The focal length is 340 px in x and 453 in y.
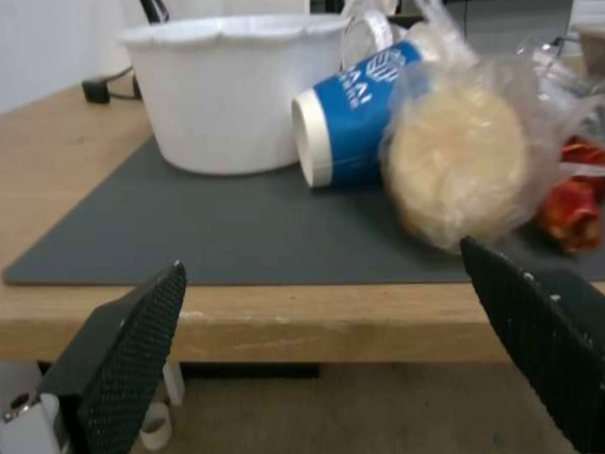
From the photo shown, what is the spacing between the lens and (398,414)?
3.322 feet

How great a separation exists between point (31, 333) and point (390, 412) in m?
1.009

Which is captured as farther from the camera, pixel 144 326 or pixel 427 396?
pixel 427 396

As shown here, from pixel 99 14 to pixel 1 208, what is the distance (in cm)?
57.7

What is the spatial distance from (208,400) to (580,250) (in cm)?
102.9

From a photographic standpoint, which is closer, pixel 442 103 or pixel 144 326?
pixel 144 326

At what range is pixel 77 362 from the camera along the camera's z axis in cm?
7.2

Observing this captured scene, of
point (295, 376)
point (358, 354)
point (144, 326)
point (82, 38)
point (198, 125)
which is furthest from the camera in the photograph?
point (295, 376)

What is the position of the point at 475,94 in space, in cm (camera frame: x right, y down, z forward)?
(10.2, -5.9, 20.2)

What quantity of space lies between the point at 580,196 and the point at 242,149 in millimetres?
232

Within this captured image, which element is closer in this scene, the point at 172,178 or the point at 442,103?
the point at 442,103

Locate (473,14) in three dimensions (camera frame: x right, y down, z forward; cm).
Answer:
(122.5, -114.3, 244.2)

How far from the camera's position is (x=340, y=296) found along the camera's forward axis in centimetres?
18.4

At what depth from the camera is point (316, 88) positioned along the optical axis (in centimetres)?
25.7

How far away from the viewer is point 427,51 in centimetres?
25.0

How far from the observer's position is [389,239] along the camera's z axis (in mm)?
221

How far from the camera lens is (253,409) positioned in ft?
3.331

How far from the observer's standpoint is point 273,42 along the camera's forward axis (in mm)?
252

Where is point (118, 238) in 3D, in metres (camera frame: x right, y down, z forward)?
(-0.128, 0.006, 0.230)

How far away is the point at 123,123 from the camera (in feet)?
1.483

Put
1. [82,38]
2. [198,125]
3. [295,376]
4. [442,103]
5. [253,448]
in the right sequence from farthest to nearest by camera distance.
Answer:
[295,376] → [253,448] → [82,38] → [198,125] → [442,103]

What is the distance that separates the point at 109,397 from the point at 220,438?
0.992m

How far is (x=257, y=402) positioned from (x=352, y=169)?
2.975ft
